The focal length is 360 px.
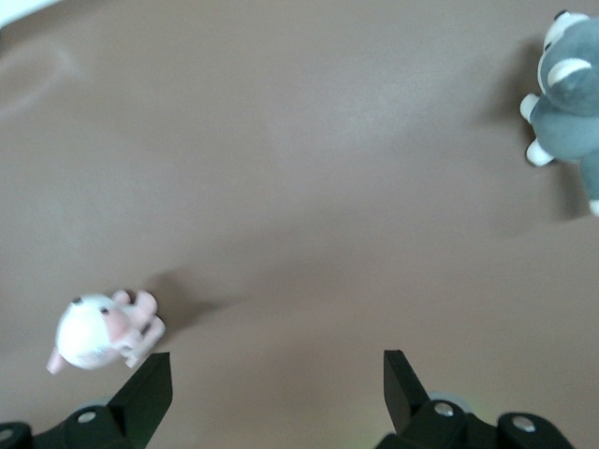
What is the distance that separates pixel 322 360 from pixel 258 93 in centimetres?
50.0

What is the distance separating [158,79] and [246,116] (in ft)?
0.545

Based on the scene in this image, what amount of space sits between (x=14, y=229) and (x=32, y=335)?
22.5cm

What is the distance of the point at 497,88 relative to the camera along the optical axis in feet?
1.862

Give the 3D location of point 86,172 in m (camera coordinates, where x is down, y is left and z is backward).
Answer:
(-0.099, 0.399, -0.667)

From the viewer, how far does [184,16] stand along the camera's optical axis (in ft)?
1.957

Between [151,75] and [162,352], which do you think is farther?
[162,352]

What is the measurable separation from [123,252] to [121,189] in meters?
0.120

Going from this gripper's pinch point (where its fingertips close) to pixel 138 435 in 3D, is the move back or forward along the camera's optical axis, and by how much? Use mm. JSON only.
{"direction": "back", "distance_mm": 38}

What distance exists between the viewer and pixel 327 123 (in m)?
0.607

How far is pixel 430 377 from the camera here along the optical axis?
0.672 metres

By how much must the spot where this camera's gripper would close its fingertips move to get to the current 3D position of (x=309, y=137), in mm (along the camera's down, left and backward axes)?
(-209, -24, -450)

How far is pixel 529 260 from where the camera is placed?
613mm

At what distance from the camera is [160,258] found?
0.684 meters

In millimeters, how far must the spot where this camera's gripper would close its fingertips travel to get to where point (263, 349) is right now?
566

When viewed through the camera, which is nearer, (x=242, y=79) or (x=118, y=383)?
(x=242, y=79)

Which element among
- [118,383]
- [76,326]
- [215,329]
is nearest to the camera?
[76,326]

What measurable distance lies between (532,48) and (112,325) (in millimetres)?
785

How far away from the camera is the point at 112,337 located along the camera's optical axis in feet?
1.860

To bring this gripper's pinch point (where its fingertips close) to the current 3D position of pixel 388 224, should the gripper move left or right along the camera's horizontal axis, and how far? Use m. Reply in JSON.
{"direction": "right", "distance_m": 0.162}

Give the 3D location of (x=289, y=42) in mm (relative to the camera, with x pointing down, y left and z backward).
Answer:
(-299, 20, -588)

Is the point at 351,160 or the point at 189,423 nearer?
the point at 351,160

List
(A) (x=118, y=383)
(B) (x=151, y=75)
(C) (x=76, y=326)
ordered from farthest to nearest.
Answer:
(A) (x=118, y=383) → (B) (x=151, y=75) → (C) (x=76, y=326)

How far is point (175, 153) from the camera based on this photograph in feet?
2.108

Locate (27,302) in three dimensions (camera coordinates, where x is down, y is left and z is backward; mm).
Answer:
(157, 560, -733)

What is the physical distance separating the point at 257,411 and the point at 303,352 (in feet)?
0.542

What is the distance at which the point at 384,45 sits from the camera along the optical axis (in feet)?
1.882
